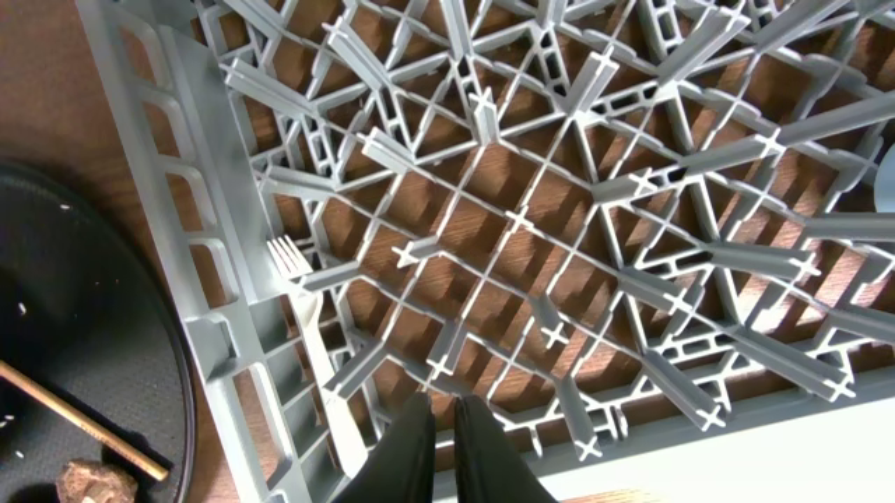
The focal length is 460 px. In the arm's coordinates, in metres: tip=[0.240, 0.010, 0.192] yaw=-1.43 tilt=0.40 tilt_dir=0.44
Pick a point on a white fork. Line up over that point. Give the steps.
White fork: at (301, 299)
Where the gripper would land: (483, 293)
Error right in the image ≈ -0.107 m
Error up in the image ≈ -0.003 m
Image right, in the arm's axes = (cos(yaw), sin(yaw)) = (cos(-1.43), sin(-1.43)) = (0.140, -0.990)
Image up, in the arm's axes = (-sin(yaw), cos(yaw)) = (0.990, 0.140)
Move = error right × image right + error up × image up = -0.107 × (0.140, -0.990) + (-0.003) × (0.990, 0.140) = (-0.018, 0.106) m
Target = tip + move = (0.240, 0.010) + (-0.018, 0.106) = (0.222, 0.116) m
Distance to move = √((-0.018)² + 0.106²) = 0.108 m
Lined up to begin with (within 0.02 m)? 0.108 ≥ 0.02, so no
